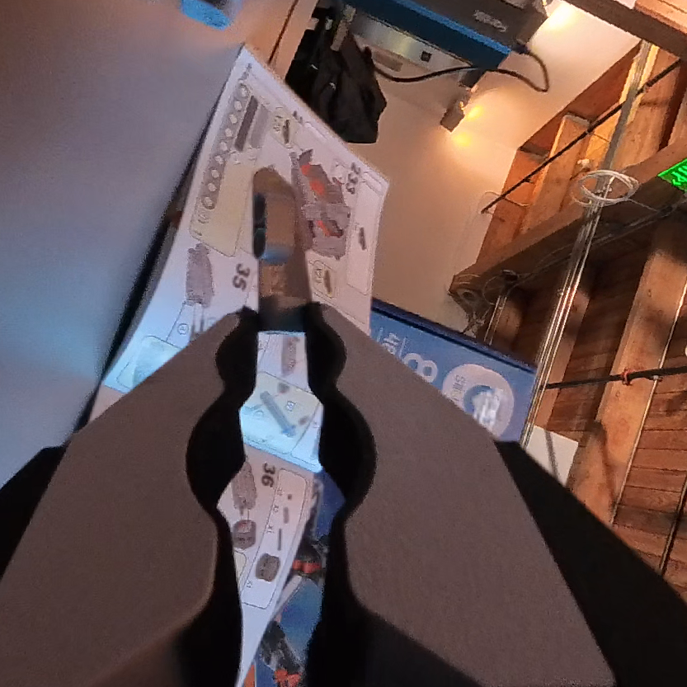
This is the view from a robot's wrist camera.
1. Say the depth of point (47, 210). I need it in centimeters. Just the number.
14.9
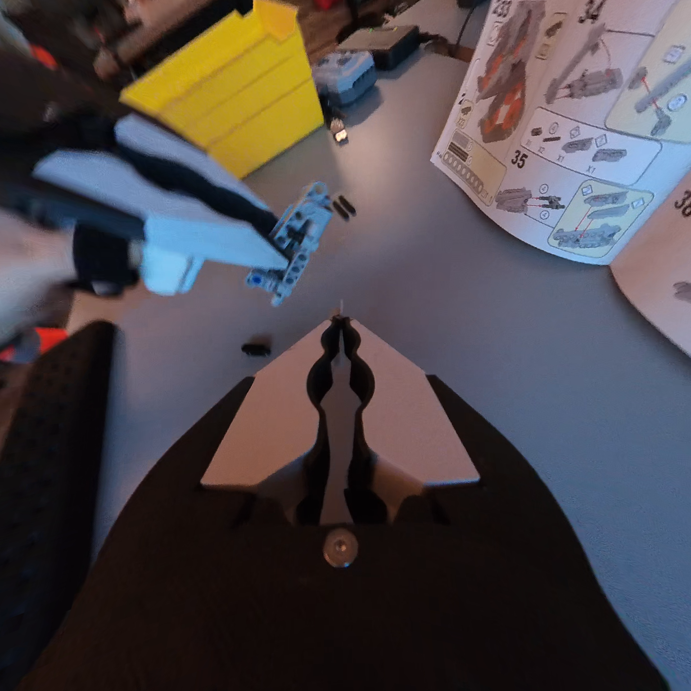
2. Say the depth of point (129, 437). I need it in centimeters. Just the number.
24.3
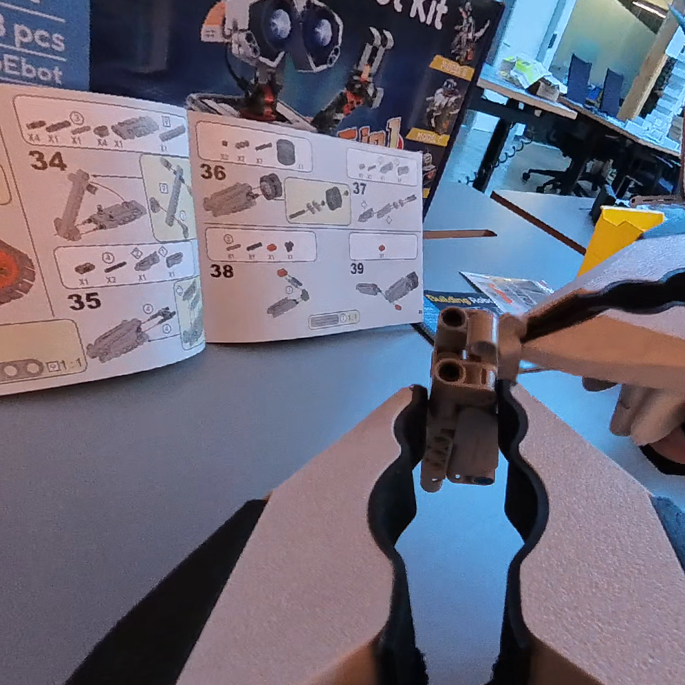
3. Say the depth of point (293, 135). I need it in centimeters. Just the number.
37.0
